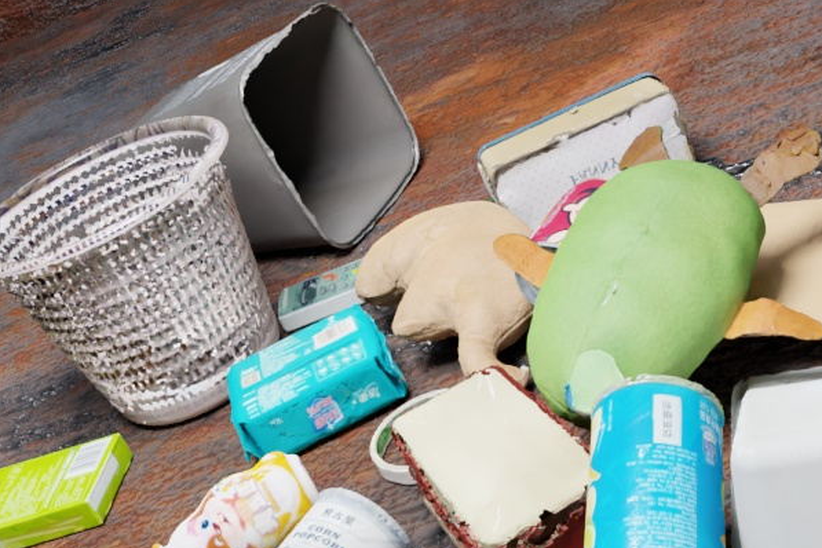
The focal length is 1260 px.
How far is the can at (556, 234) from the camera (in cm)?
90.1
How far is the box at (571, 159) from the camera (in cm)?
104.4
